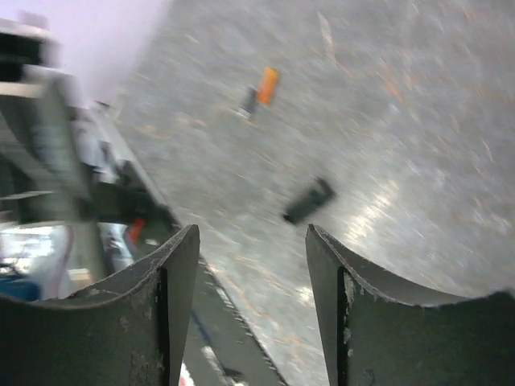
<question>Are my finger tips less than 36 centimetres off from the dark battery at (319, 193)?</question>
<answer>Yes.</answer>
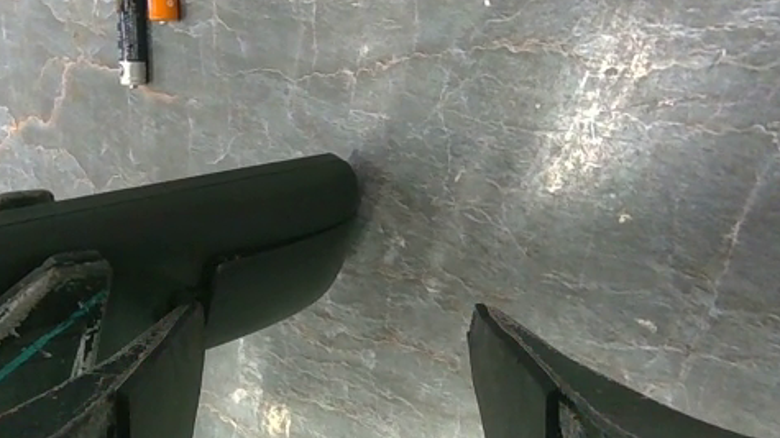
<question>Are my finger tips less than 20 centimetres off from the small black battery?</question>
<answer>Yes.</answer>
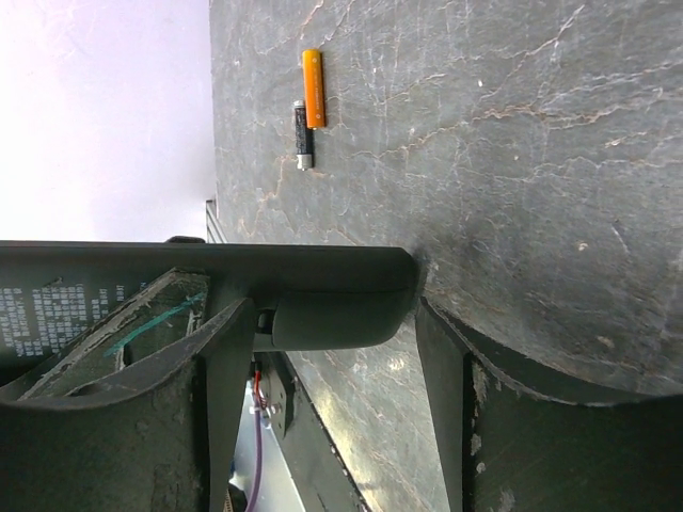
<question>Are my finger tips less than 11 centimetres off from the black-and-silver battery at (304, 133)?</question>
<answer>No.</answer>
